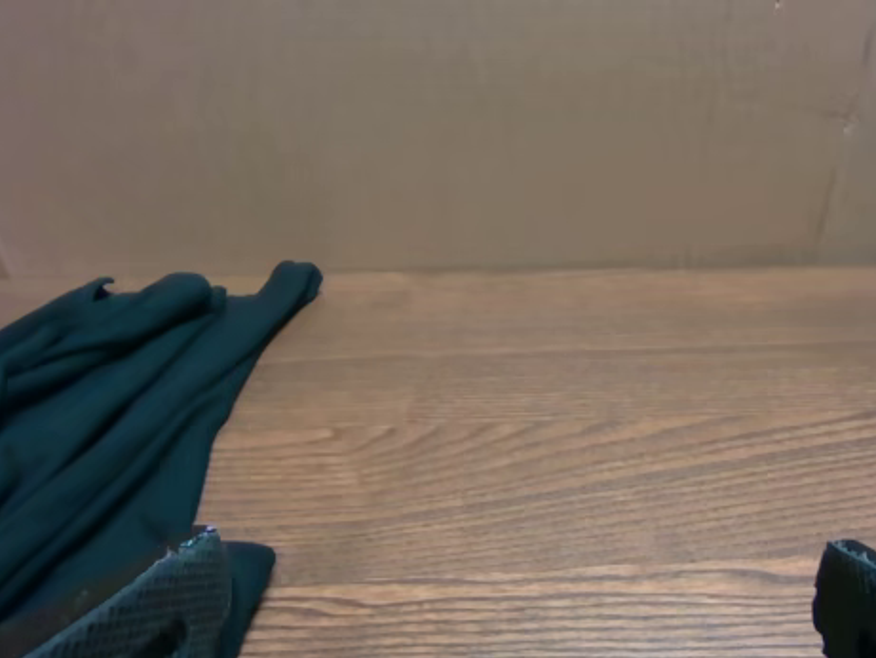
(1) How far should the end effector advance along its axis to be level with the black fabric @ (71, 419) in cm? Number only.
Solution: 25.1
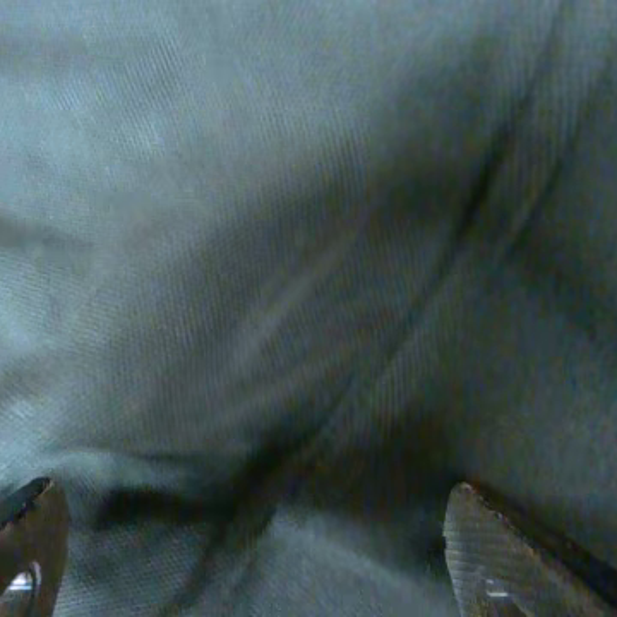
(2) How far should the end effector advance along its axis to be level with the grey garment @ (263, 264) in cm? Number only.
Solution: 2.9
